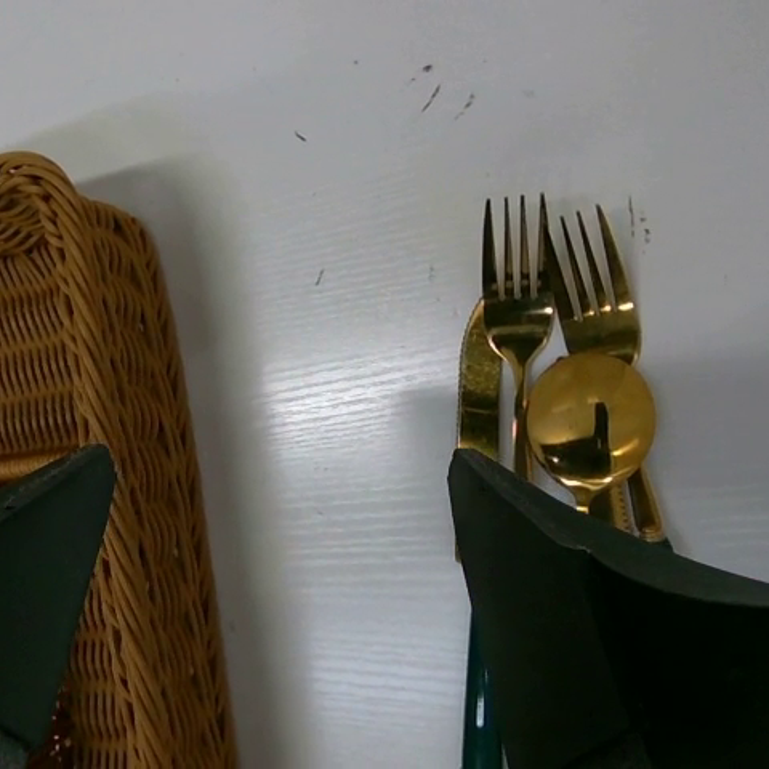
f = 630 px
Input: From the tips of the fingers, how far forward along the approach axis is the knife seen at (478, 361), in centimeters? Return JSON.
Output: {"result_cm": 7.4}
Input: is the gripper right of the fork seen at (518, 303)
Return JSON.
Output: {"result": false}
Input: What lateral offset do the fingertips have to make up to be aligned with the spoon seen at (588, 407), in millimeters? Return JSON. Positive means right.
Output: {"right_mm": 103}
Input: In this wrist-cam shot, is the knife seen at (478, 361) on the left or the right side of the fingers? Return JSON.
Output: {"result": "right"}
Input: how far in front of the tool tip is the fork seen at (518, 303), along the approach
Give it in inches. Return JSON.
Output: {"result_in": 3.3}
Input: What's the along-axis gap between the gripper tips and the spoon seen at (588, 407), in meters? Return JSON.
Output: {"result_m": 0.049}
